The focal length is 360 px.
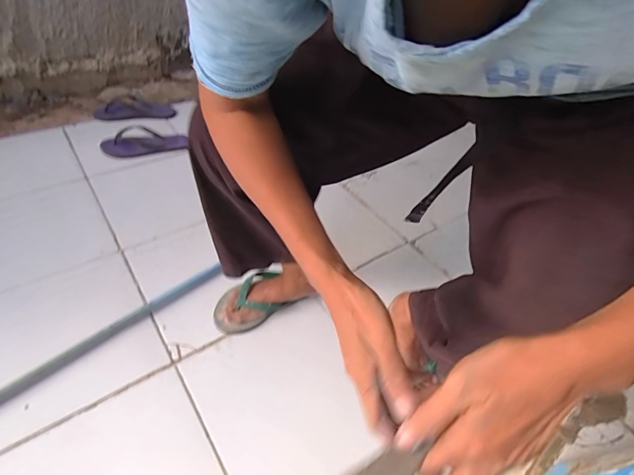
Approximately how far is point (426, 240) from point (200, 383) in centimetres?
64.5

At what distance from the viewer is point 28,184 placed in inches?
36.21

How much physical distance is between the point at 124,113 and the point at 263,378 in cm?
107.2

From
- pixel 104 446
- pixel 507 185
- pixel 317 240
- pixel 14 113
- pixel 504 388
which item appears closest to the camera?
pixel 504 388

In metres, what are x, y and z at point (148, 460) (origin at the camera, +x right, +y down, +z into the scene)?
(-0.276, 0.363, 0.553)

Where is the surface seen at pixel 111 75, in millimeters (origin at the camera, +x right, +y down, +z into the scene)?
(-847, -666, 1383)

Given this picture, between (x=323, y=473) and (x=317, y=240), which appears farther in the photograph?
(x=323, y=473)

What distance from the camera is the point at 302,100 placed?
16.68 inches

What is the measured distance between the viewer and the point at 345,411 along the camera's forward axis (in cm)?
63.7

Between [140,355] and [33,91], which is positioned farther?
[33,91]

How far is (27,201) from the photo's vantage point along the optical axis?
0.87 m

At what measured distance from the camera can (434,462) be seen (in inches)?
9.71

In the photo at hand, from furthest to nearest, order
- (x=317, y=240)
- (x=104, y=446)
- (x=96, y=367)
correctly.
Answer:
(x=96, y=367) → (x=104, y=446) → (x=317, y=240)

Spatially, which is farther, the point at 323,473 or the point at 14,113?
the point at 14,113

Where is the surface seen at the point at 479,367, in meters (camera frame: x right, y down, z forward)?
(0.104, 0.085, 0.245)

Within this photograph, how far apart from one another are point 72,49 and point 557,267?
5.263 ft

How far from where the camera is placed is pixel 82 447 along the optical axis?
0.54 metres

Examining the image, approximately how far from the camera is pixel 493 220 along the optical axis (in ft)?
1.49

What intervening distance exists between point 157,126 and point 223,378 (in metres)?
0.90

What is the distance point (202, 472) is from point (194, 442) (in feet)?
0.15

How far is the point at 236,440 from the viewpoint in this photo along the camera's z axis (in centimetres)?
58.7

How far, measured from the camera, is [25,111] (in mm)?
1165

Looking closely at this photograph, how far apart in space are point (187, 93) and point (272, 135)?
125.9 centimetres
